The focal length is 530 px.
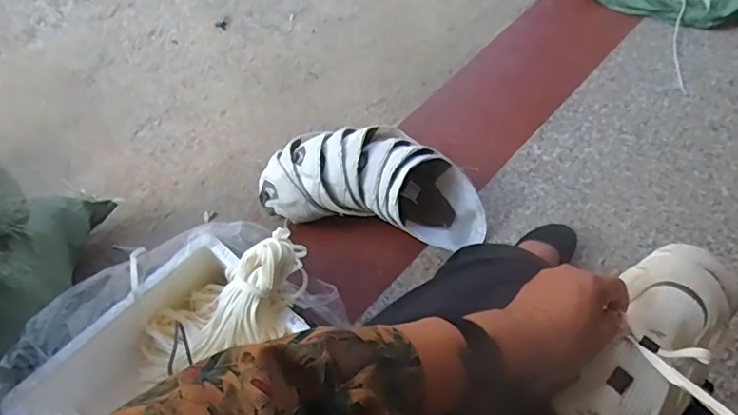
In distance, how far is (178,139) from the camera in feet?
3.762

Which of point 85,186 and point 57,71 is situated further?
point 57,71

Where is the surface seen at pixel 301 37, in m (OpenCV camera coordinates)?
(-0.162, -0.412, 1.316)

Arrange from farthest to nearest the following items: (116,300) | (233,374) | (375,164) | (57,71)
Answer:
(57,71), (375,164), (116,300), (233,374)

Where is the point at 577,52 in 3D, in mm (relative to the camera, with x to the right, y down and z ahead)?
(476, -351, 1209)

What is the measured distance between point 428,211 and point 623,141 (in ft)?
1.535

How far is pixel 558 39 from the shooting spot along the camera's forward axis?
1.224m

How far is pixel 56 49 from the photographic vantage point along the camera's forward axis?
1370 mm

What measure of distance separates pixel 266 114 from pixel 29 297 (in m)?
0.572

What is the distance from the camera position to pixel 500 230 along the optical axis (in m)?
1.008

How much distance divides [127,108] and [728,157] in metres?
1.295

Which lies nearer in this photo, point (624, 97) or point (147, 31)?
point (624, 97)

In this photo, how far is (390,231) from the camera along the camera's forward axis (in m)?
0.981

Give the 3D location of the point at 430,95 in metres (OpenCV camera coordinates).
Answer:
(0.134, -0.242, 1.159)

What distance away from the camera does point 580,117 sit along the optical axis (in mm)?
1127

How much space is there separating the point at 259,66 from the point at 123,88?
0.319 m

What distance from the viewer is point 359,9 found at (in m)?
1.352

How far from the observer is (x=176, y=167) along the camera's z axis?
3.660 ft

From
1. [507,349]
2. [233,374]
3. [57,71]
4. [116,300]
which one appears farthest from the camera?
[57,71]

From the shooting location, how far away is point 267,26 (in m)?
1.338

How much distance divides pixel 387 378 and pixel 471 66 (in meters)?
0.981

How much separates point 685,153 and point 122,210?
1.135 m

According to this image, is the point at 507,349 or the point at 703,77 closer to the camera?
the point at 507,349
